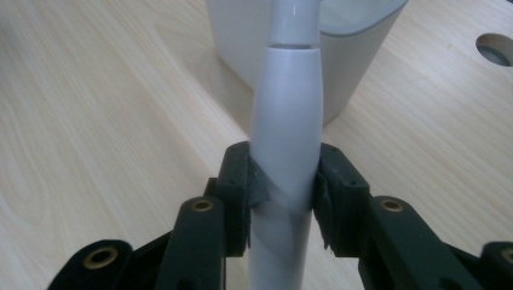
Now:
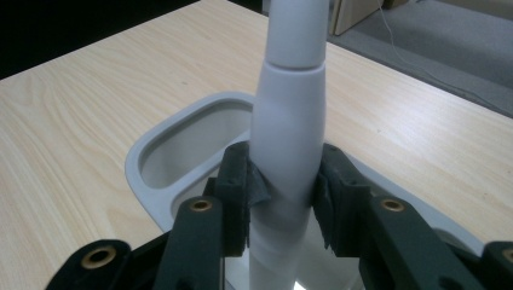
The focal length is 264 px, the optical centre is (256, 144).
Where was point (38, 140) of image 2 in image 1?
out of view
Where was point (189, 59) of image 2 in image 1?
out of view
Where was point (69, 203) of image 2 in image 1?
[125, 18]
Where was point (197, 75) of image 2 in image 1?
out of view
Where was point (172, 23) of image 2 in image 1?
out of view
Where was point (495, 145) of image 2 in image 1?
[475, 15]
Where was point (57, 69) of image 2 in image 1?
out of view
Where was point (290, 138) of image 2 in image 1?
moved
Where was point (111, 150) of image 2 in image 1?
out of view
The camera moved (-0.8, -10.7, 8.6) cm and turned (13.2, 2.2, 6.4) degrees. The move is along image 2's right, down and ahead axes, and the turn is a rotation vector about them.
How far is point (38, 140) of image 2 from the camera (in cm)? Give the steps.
Match in image 1: out of view, so can't triangulate
Depth ≈ 27.4 cm
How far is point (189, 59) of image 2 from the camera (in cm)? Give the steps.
Match in image 1: out of view, so can't triangulate
Depth ≈ 36.4 cm
